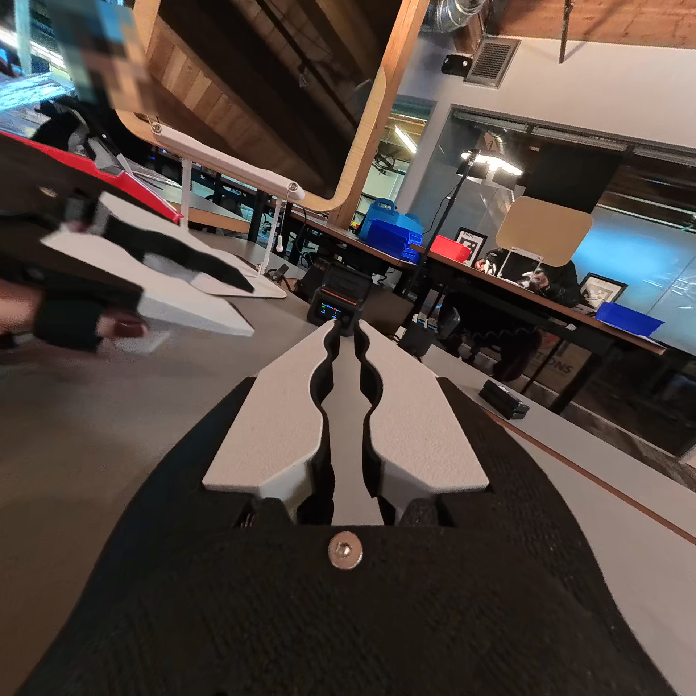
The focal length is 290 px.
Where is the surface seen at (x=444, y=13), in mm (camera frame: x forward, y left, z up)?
(2464, -815, 2825)

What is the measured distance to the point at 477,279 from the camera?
1595 millimetres

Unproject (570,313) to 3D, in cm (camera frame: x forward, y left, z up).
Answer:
(131.8, -100.2, 15.5)

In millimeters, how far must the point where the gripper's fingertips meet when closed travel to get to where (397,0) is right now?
549

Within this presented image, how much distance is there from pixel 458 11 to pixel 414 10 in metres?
0.43

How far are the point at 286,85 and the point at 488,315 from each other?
4.924 ft

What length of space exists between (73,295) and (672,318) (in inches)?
162.27

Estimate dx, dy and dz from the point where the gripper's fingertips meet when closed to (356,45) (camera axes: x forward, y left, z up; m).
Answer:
(0.262, -0.012, 0.417)

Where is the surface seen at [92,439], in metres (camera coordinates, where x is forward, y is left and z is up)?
(0.164, 0.143, -0.052)

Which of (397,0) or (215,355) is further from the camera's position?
(397,0)

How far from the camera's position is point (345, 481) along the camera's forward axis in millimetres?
204

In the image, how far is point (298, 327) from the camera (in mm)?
414

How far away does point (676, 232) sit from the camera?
2652 mm

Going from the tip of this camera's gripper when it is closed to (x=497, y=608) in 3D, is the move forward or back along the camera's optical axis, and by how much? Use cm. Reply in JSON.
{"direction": "back", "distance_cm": 11.0}

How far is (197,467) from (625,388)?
416.3 cm

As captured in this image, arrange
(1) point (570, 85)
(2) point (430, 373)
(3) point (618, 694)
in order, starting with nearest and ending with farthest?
(3) point (618, 694), (2) point (430, 373), (1) point (570, 85)

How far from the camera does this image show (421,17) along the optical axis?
2354 mm

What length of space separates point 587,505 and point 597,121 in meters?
3.99

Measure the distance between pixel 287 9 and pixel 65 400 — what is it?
21.76 inches

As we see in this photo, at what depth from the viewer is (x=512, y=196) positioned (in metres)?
3.27

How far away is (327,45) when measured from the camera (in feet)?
1.35

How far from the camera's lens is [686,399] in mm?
2788

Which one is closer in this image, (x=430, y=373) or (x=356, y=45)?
(x=430, y=373)

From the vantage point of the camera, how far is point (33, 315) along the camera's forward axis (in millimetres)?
138

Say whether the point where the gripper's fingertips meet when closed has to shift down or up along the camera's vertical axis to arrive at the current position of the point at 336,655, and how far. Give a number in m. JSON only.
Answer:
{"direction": "down", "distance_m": 0.055}

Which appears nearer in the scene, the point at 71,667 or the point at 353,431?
the point at 71,667

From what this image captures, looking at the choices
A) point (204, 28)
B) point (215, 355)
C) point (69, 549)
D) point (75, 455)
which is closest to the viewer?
point (69, 549)
